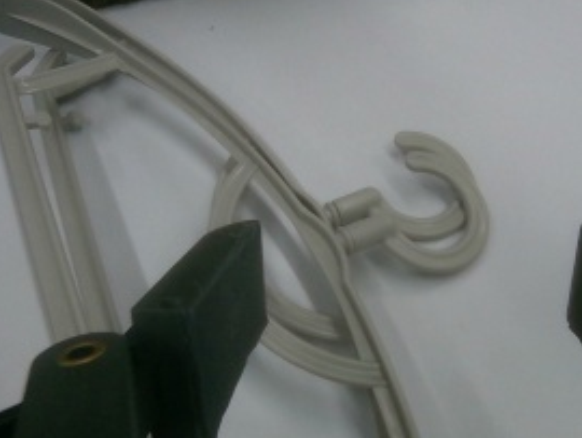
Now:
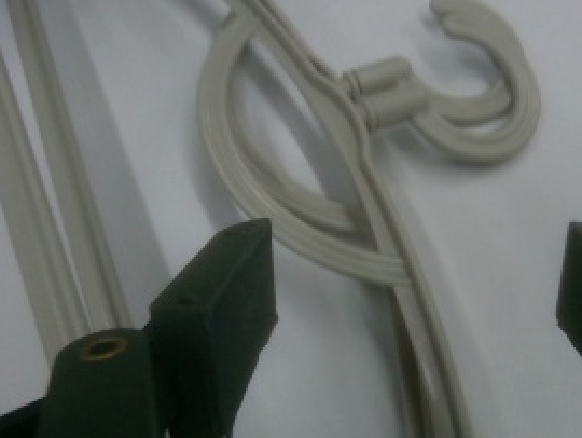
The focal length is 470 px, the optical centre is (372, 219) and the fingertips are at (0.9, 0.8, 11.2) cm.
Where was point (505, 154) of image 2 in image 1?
[462, 264]
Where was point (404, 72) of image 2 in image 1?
[375, 200]
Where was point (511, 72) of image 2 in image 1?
[464, 195]
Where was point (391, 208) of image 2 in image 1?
[366, 318]
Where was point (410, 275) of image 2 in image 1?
[385, 377]
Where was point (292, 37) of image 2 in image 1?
[280, 176]
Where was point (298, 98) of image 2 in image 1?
[290, 228]
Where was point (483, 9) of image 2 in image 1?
[438, 144]
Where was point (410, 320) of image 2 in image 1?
[388, 417]
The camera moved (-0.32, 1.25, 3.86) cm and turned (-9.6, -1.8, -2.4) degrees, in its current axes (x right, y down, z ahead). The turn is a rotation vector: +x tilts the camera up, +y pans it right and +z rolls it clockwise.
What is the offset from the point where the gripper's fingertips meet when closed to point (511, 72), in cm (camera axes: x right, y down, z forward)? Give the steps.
Match in image 1: (464, 195)
Lens distortion: small
Without the rotation = (464, 195) rotated by (9.6, 1.8, 2.4) degrees = (484, 119)
Shift in y = 119 - 72 = 47 px
Pixels from centre = 119 - 219 = -100 px
Depth = (focal length * move down - pixels from centre * move ahead) / shift = (470 * 1.25 - (-100) * 3.86) / 47 = (587.5 - (-386)) / 47 = 973.5 / 47 = 20.7 cm
Right of the camera = (x - centre x) * depth / focal length = (511 - 372) * 20.7 / 470 = 6.1 cm
Down from the camera = (y - centre y) * depth / focal length = (72 - 219) * 20.7 / 470 = -6.5 cm
Offset = (right, down, depth) - fingertips = (6.1, -6.5, 20.7) - (0.9, 0.8, 11.2) = (5.2, -7.3, 9.5) cm
Would the fingertips close on that exact spot? no
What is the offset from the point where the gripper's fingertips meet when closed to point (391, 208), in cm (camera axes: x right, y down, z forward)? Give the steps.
Match in image 1: (366, 318)
Lens distortion: small
Without the rotation = (366, 318) rotated by (9.6, 1.8, 2.4) degrees = (378, 238)
Shift in y = 238 - 208 = 30 px
Pixels from centre = 238 - 219 = 19 px
Depth = (focal length * move down - pixels from centre * move ahead) / shift = (470 * 1.25 - 19 * 3.86) / 30 = (587.5 - 73.34) / 30 = 514.16 / 30 = 17.1 cm
Right of the camera = (x - centre x) * depth / focal length = (391 - 372) * 17.1 / 470 = 0.7 cm
Down from the camera = (y - centre y) * depth / focal length = (208 - 219) * 17.1 / 470 = -0.4 cm
Offset = (right, down, depth) - fingertips = (0.7, -0.4, 17.1) - (0.9, 0.8, 11.2) = (-0.2, -1.2, 5.9) cm
Would the fingertips close on that exact spot? no
